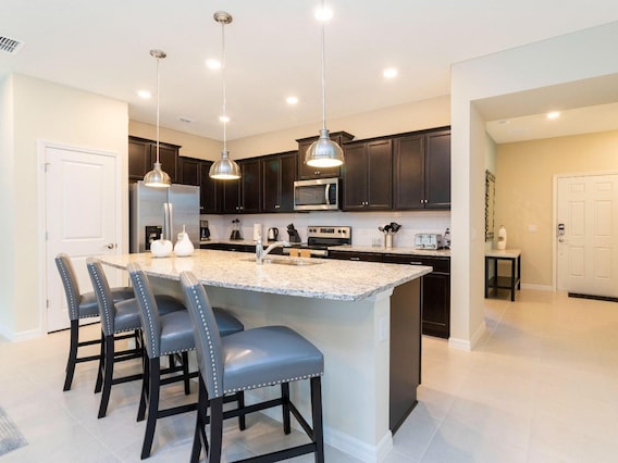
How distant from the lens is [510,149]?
6397 mm

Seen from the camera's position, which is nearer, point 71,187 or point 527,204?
point 71,187

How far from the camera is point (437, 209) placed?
13.2 ft

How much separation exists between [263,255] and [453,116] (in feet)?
7.84

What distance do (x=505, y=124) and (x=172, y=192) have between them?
5129mm

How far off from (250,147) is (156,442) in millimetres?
5252

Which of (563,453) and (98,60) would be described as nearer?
(563,453)

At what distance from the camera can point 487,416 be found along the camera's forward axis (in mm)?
2205

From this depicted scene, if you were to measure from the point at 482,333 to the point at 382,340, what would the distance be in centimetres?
257

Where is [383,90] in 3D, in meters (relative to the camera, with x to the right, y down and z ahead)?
(0.91, -1.71, 4.13)

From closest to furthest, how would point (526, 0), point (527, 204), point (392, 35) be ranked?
point (526, 0) → point (392, 35) → point (527, 204)

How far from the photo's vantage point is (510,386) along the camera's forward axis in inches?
103

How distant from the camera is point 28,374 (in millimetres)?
2893

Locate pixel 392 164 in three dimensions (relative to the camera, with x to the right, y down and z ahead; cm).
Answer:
(106, -85, 433)

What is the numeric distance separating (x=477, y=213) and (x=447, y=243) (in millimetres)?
763

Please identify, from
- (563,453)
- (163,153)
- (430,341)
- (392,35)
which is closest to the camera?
(563,453)

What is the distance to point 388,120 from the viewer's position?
187 inches

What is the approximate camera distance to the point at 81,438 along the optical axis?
2.04 metres

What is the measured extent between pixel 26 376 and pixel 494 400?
3.67 meters

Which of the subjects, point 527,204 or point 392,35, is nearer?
point 392,35

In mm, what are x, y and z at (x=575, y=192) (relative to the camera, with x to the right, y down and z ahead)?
(4608, -669, 5826)

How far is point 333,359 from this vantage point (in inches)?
74.8

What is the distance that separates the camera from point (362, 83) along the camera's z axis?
389cm
